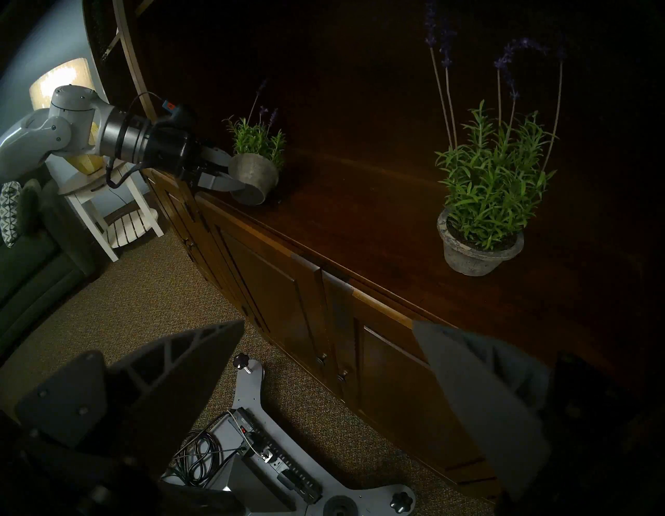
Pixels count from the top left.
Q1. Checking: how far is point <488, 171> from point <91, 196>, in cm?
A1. 205.8

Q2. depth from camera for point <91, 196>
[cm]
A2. 137.4

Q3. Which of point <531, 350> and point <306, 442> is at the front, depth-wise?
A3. point <531, 350>

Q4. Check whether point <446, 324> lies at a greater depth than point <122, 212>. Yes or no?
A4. no

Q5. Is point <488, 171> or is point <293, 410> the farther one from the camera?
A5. point <293, 410>

